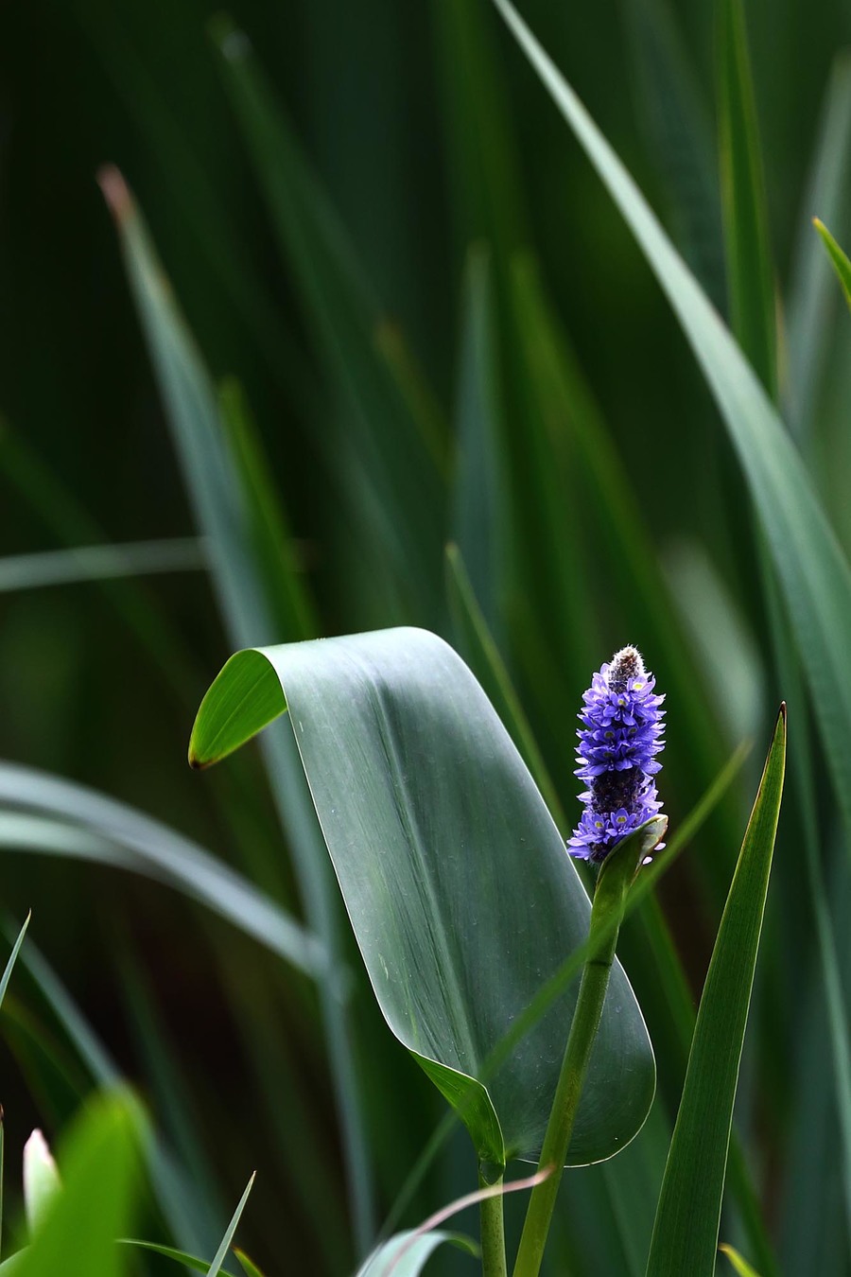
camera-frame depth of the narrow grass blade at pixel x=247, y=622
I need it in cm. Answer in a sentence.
That's 73.3 cm.
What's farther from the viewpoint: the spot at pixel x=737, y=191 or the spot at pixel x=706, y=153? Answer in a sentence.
The spot at pixel x=706, y=153, it's more distant.
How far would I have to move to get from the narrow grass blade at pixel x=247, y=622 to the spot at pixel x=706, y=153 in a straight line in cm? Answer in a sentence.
It comes to 29.4 cm.
